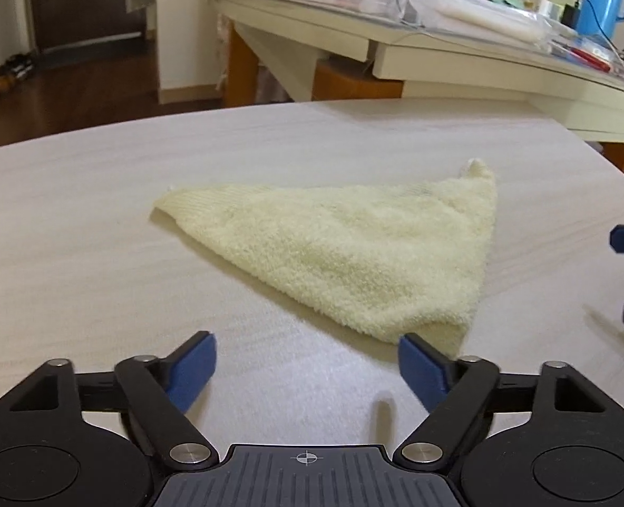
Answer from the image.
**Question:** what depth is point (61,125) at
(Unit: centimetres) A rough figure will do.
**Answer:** 153 centimetres

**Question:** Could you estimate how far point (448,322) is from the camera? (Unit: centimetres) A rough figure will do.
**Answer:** 18 centimetres

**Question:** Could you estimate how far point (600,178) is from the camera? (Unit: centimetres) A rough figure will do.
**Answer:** 36 centimetres

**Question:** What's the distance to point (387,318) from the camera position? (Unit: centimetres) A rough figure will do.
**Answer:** 18 centimetres

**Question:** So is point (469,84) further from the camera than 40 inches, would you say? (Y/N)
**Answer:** N

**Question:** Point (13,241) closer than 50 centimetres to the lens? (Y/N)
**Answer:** Y

